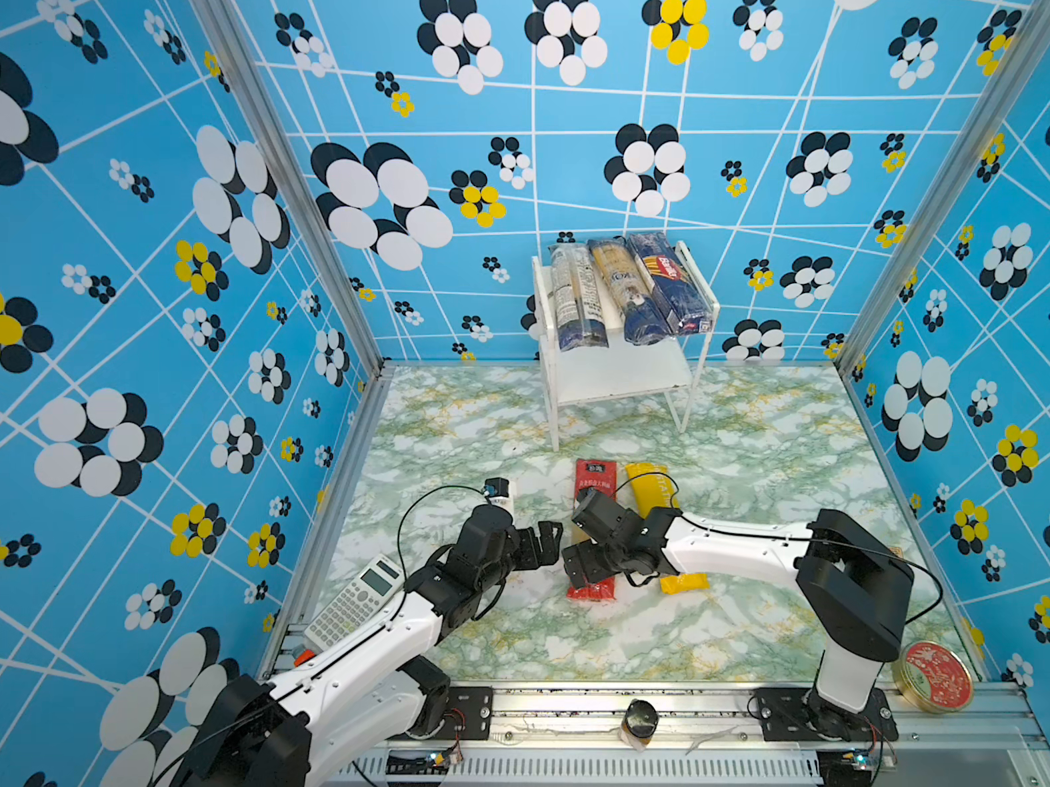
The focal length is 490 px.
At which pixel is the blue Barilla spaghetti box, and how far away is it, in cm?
(670, 277), 83.1 cm
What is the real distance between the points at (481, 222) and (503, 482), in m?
0.542
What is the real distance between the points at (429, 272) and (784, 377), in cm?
86.6
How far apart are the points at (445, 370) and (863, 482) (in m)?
0.974
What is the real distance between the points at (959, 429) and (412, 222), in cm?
110.4
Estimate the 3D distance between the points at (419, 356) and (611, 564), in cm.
78.1
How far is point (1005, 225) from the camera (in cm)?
79.0
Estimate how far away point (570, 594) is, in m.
0.851
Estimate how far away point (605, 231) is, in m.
0.998
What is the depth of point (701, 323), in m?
0.790
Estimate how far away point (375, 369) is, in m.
1.243
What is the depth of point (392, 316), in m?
1.160
